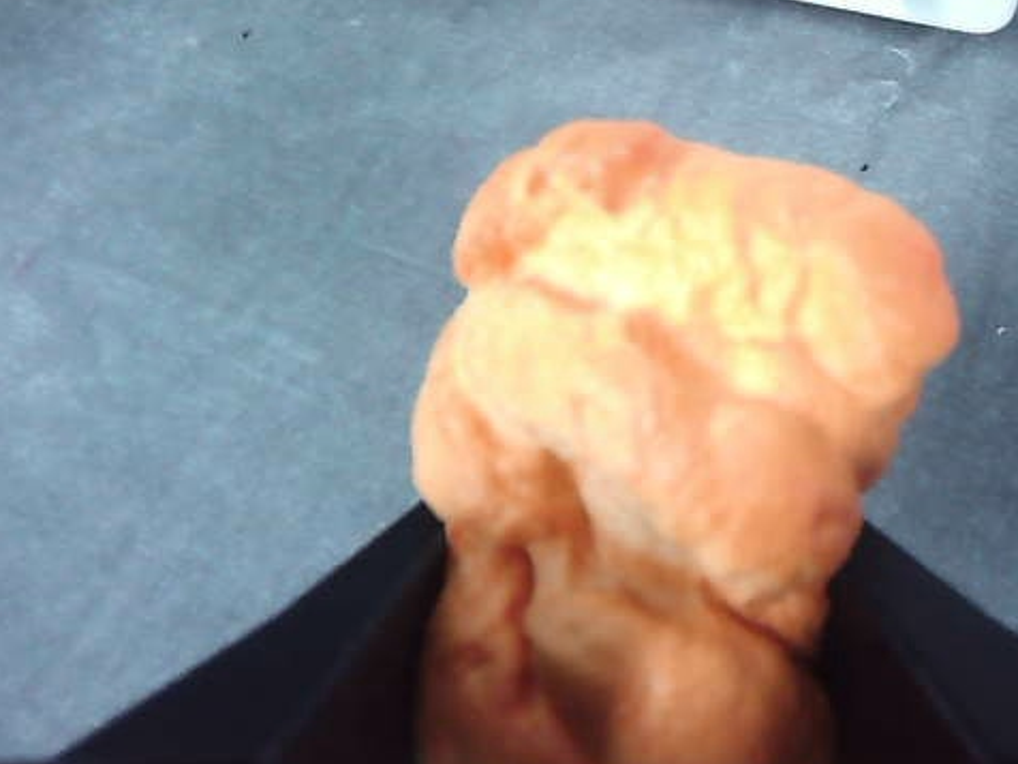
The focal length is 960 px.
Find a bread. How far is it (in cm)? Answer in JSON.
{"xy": [670, 422], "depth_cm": 8.4}
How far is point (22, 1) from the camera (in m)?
0.393
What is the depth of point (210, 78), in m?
0.356
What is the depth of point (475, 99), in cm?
33.0
